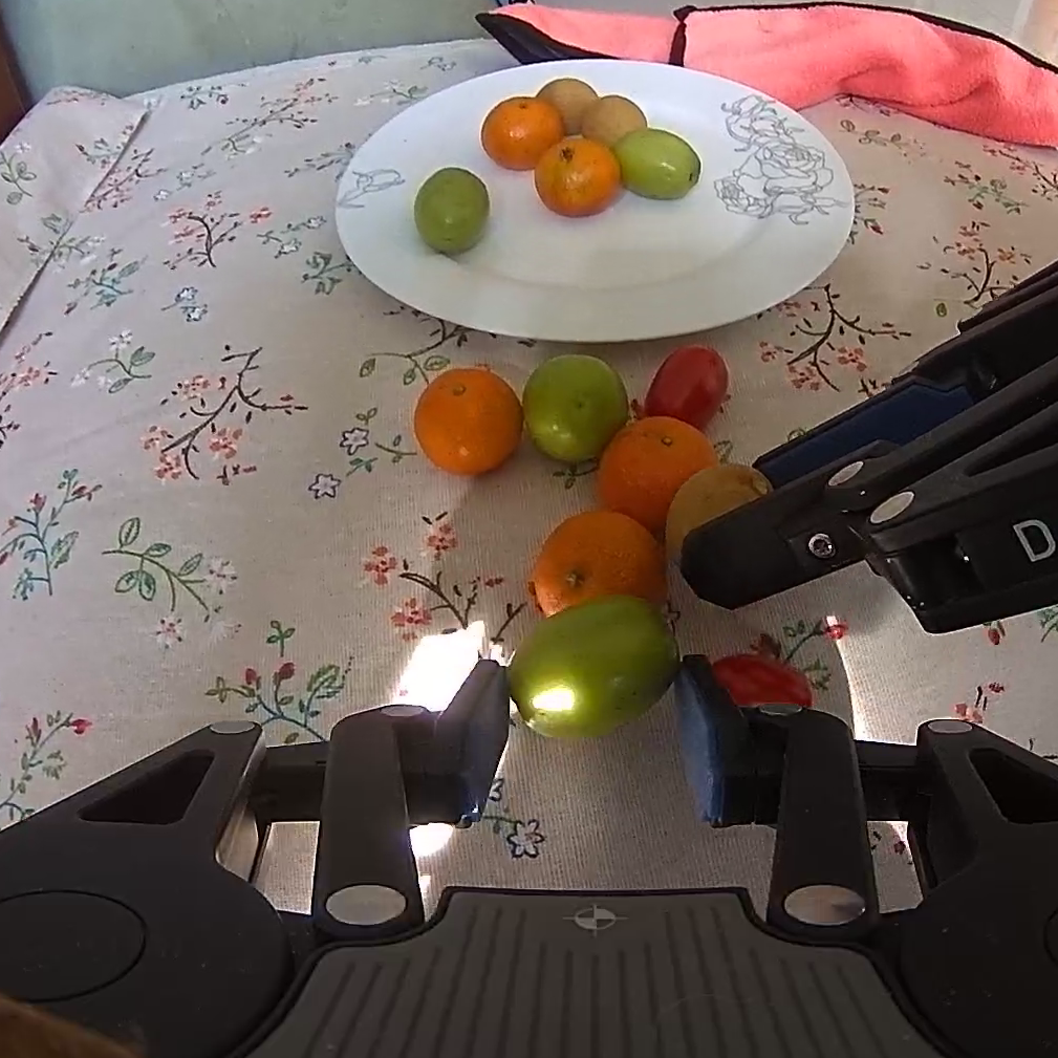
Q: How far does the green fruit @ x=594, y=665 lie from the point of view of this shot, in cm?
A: 14.4 centimeters.
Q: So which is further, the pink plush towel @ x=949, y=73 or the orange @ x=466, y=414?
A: The pink plush towel.
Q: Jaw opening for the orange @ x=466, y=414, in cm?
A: 3.0 centimeters.
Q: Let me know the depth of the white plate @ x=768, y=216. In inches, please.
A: 11.2 inches.
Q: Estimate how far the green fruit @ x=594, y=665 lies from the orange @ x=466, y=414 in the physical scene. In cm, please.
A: 9.0 centimeters.
